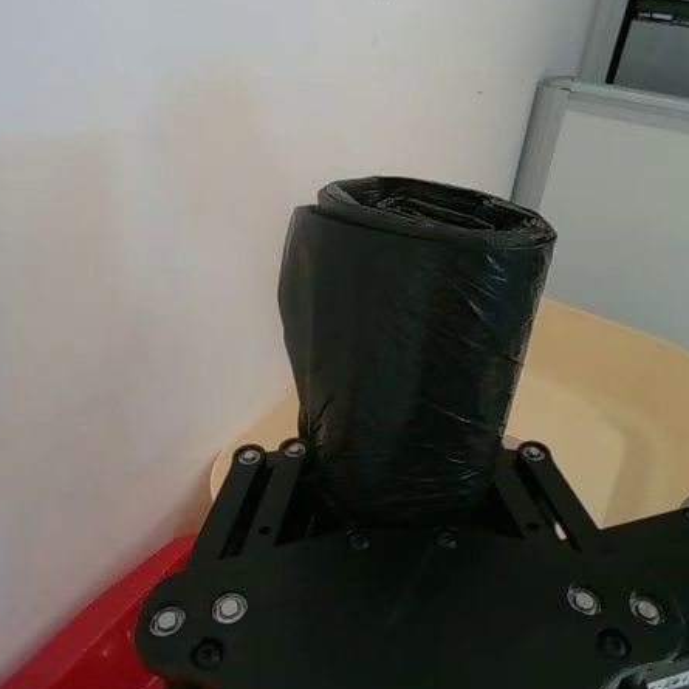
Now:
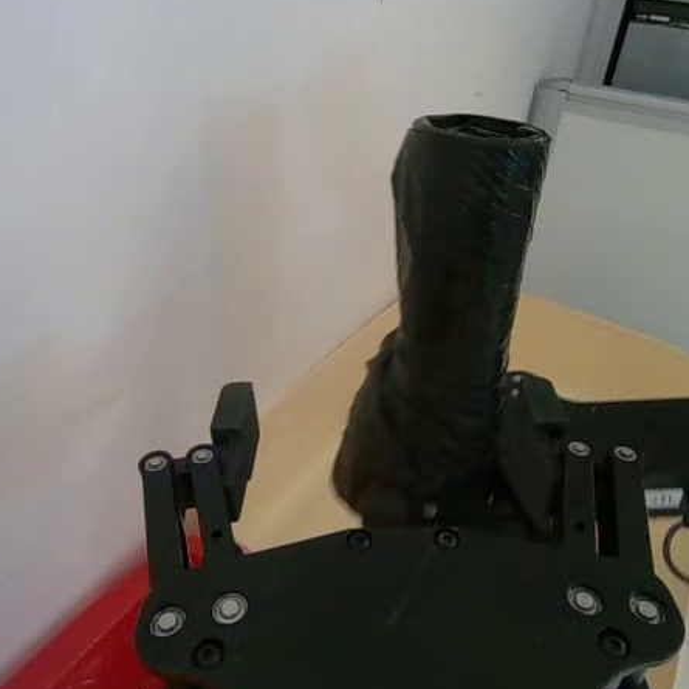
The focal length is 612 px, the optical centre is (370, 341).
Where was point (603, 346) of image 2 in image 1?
[604, 344]
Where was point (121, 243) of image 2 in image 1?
[125, 242]
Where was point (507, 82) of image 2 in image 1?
[508, 81]
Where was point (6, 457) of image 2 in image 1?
[11, 455]
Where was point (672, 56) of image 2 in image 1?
[675, 54]
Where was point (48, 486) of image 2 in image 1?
[52, 484]
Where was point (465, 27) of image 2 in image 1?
[467, 25]
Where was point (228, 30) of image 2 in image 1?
[232, 29]
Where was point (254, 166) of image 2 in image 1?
[257, 165]
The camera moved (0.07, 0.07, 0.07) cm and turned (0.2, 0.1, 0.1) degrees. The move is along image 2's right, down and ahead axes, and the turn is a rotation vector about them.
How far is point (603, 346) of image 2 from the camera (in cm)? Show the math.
In image 1: (604, 344)
Lens distortion: small
Without the rotation = (604, 344) rotated by (-0.2, -0.1, -0.1) degrees = (603, 346)
Shift in x = 603 - 603 = 0 px, too small to triangulate
Depth by eye: about 54.5 cm
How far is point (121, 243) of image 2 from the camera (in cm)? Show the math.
In image 1: (125, 242)
Lens distortion: small
Without the rotation = (125, 242) rotated by (-0.2, -0.1, -0.1) degrees = (124, 245)
Shift in x = 124 - 121 = 3 px, too small to triangulate
Depth by eye: about 22.5 cm
